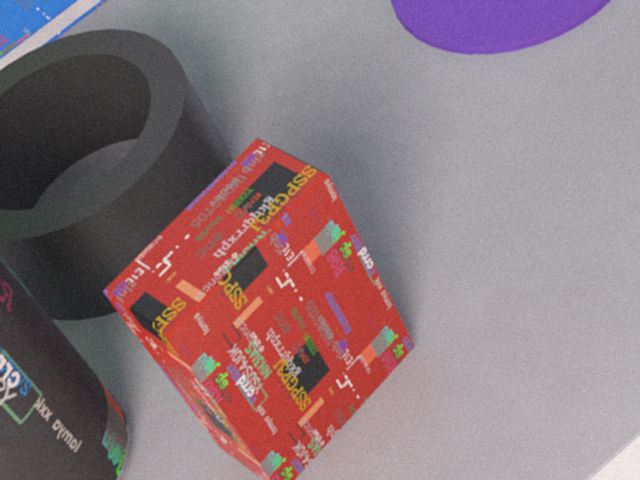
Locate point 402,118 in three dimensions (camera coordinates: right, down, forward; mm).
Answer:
(31, -45, 533)

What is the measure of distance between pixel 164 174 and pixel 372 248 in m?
0.077

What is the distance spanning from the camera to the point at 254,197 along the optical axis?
0.404m

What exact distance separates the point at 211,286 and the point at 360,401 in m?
0.088

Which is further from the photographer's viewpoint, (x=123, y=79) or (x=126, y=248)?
(x=123, y=79)

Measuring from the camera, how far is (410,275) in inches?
19.05

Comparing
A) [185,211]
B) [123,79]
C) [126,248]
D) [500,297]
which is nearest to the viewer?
[185,211]

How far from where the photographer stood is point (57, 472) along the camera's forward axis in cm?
44.2

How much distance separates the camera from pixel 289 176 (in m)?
0.405

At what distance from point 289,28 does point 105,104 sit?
0.083 metres

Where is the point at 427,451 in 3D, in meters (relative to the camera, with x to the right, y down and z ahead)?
(0.033, 0.065, 0.438)

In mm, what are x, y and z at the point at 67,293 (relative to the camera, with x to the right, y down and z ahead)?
(-90, 19, 511)

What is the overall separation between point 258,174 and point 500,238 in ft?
0.352

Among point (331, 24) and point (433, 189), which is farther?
point (331, 24)

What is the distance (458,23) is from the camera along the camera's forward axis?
549 mm

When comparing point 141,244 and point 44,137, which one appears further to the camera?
point 44,137

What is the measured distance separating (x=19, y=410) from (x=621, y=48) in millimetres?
250

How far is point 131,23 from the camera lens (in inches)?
24.67

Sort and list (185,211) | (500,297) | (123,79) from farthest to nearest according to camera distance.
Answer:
(123,79) → (500,297) → (185,211)

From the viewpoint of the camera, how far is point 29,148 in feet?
1.846

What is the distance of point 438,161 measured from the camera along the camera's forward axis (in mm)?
513

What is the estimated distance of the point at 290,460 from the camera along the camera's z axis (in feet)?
1.448

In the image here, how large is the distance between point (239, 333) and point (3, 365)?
7.0 cm
